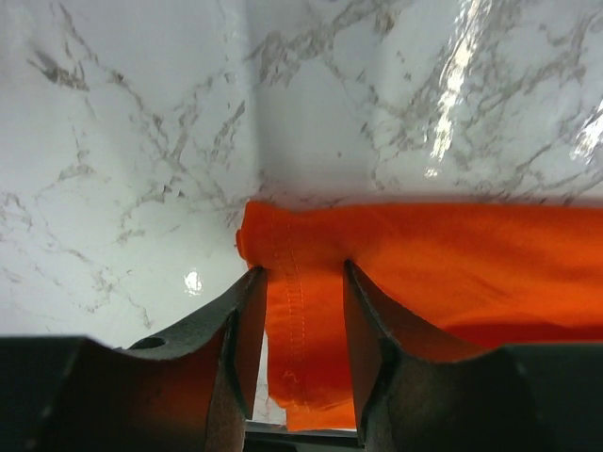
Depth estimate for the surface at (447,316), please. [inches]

Looks like 6.3 in.

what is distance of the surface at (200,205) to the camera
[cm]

It's 14.3 cm away.

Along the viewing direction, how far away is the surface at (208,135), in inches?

I'd estimate 4.8 in.

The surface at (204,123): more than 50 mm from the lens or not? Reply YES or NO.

YES

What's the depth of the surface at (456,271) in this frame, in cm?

Around 14.3 cm.

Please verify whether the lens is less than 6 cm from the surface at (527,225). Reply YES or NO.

NO

